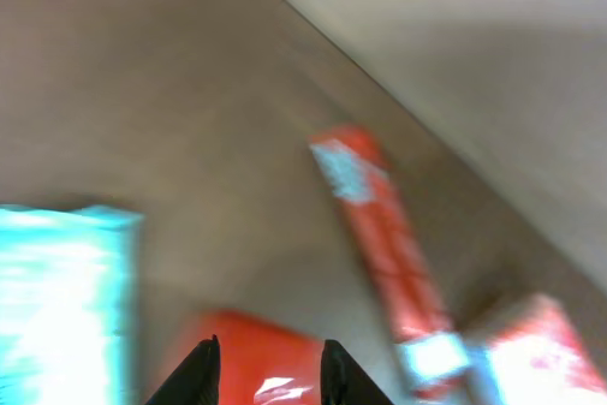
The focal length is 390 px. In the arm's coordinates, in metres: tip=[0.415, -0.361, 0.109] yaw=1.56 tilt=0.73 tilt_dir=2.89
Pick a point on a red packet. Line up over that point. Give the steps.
Red packet: pixel (344, 149)
Going straight down, the gripper lands at: (225, 340)
Gap right in the image ≈ 0.069 m
Gap up in the image ≈ 0.112 m
Image right, in the arm's axes = (cos(yaw), sin(yaw)) = (cos(1.56), sin(1.56)) = (0.011, 1.000)
Image up, in the arm's axes = (-sin(yaw), cos(yaw)) = (-1.000, 0.011)
Move = gap right × image right + gap up × image up = 0.069 × (0.011, 1.000) + 0.112 × (-1.000, 0.011) = (-0.111, 0.070) m
New position = tip + move = (0.415, -0.361) + (-0.111, 0.070) = (0.304, -0.291) m
Length of the move = √((-0.111)² + 0.070²) = 0.131 m
Lined up to begin with (within 0.02 m)? 0.131 ≥ 0.02, so no
